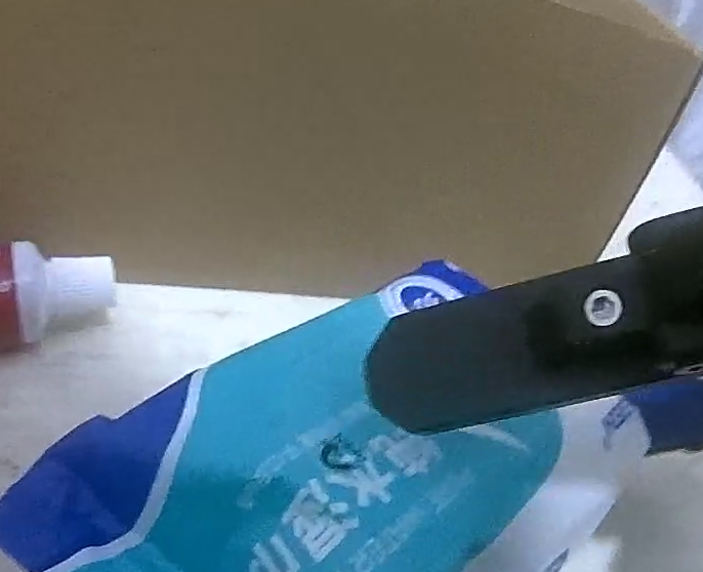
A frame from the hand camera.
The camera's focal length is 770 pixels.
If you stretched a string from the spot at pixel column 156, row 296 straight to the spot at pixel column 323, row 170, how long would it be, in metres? Approx. 0.059m.
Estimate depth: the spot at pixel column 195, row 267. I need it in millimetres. Approx. 216mm.
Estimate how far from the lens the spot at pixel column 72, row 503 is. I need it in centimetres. Approx. 10.9cm.
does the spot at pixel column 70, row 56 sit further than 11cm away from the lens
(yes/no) Yes.
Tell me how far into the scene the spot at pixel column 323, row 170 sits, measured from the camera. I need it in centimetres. Approx. 20.2cm.
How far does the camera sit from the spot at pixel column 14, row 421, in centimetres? Approx. 16.4cm.
